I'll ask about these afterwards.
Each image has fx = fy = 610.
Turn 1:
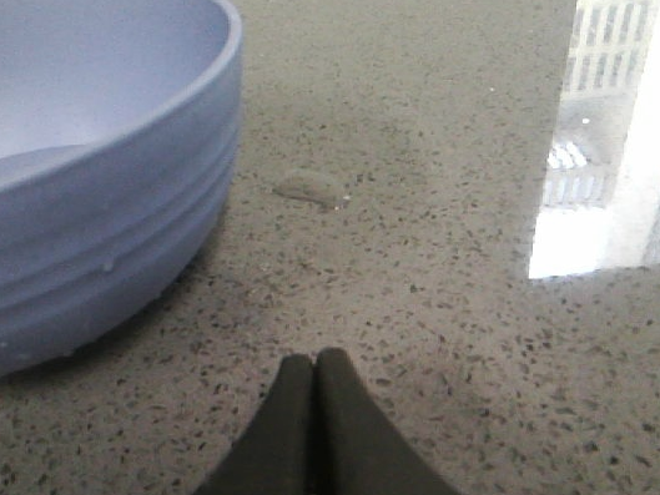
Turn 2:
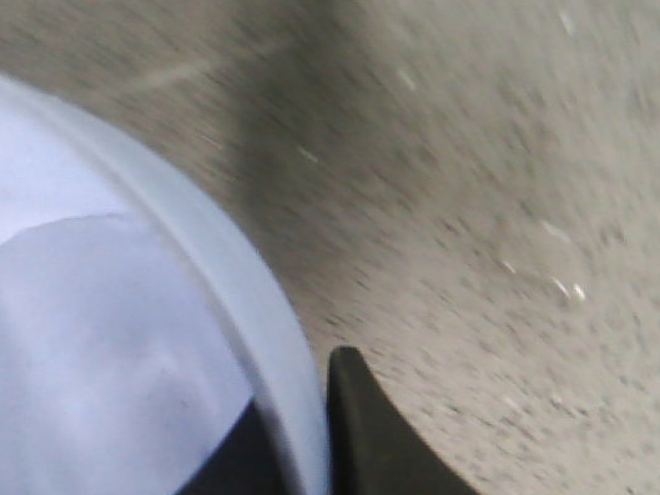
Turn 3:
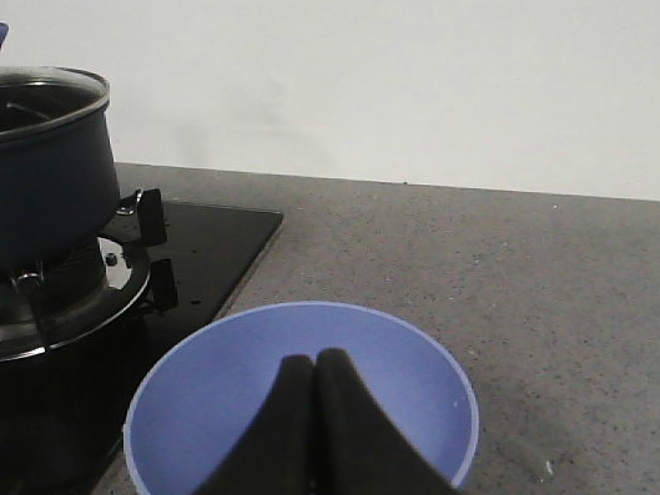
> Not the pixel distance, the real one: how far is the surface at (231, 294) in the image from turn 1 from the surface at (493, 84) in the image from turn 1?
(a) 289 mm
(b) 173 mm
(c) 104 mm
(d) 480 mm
b
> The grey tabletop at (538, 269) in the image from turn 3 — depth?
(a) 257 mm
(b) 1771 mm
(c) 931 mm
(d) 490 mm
d
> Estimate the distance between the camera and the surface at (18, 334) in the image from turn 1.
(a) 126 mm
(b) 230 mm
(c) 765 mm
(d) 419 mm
a
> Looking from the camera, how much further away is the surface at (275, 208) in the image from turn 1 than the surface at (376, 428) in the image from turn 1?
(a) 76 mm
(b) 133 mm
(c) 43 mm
b
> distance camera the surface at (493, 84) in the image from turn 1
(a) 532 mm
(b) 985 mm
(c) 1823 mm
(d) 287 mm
d
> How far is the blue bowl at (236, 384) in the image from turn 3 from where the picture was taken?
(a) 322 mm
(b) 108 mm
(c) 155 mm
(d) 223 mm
a
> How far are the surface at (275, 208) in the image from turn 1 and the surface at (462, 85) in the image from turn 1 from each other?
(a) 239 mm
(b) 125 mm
b
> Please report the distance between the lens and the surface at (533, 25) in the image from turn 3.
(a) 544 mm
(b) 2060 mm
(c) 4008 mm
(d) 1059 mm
a
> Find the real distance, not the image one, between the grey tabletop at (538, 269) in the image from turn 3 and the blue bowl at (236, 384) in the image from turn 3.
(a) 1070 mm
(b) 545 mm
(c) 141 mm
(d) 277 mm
d
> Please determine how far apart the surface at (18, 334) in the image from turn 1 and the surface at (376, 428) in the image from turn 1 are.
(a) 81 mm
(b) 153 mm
a
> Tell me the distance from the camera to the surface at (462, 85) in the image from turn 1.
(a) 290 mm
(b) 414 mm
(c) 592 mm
a
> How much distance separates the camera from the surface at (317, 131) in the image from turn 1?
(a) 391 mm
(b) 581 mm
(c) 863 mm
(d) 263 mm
d
